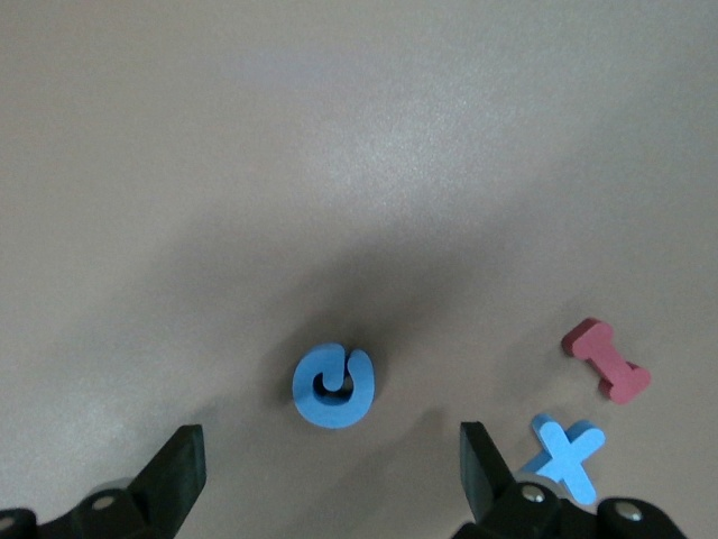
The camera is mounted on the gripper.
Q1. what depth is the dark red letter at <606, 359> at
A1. around 16.1 centimetres

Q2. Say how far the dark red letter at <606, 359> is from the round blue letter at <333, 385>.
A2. around 10.3 centimetres

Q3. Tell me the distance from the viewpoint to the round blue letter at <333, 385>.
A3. around 16.5 centimetres

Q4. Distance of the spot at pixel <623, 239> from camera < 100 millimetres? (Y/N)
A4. N

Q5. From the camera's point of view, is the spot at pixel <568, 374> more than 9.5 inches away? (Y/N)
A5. N

